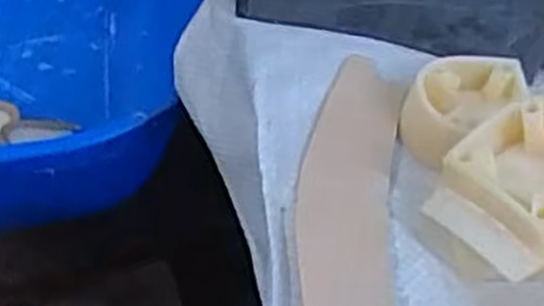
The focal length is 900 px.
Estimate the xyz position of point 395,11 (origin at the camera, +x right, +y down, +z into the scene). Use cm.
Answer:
(5.6, -6.5, 41.1)

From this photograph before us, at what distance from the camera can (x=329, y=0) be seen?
0.414 meters

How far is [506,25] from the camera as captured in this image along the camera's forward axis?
0.400 m

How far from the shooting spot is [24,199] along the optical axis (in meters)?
0.572

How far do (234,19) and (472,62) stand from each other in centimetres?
11.4

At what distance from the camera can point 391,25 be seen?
409 mm

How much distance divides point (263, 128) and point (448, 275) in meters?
0.100

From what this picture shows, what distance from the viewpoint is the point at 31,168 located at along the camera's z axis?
19.84 inches

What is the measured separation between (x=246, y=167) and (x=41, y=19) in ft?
1.611

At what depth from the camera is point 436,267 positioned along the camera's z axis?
32.3 centimetres

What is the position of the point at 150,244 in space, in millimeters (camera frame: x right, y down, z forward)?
(-96, 72, 714)

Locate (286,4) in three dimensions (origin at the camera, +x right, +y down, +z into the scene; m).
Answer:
(0.007, -0.070, 0.419)

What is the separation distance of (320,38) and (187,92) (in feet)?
0.258

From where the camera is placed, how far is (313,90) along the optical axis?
382 millimetres

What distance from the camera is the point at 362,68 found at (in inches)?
15.35

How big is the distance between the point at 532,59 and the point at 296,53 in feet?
0.331

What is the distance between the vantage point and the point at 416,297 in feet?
1.036
